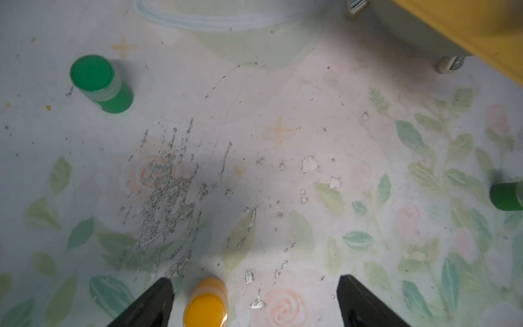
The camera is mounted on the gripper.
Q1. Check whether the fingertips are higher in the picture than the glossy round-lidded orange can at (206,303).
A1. yes

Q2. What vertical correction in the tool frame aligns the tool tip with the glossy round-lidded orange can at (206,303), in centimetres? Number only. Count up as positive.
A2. -5.1

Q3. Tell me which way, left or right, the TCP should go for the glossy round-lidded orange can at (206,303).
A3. left

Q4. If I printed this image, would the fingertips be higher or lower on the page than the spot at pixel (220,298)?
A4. higher

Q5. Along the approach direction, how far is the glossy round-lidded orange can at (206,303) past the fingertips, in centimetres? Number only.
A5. 1.8

